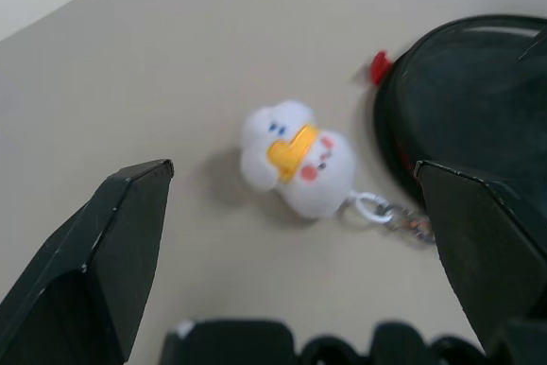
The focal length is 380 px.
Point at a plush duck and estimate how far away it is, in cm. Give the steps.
Pixel: (297, 157)
Opposite edges: (289, 203), (344, 137)
Apparent span = √((344 - 289)² + (203 - 137)²) = 86 px
True span ≈ 4.5 cm
Depth = focal length × true span / apparent span = 380 × 4.5 / 86 = 19.9 cm
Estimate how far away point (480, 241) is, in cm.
7.5
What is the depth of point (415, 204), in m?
0.201
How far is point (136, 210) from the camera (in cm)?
7.6
